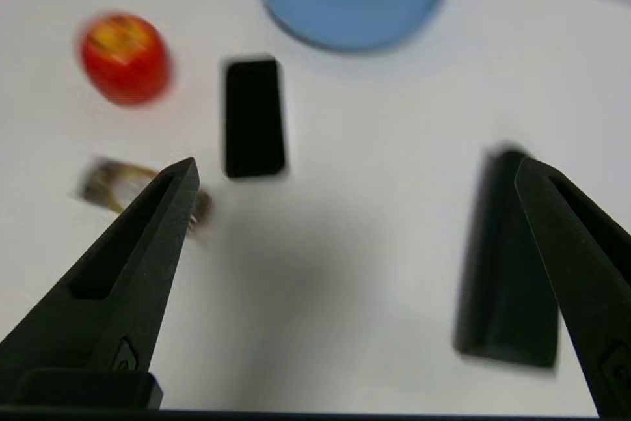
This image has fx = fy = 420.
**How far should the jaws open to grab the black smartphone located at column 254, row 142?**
4.8 cm.

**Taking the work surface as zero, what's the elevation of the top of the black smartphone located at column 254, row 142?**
3.3 cm.

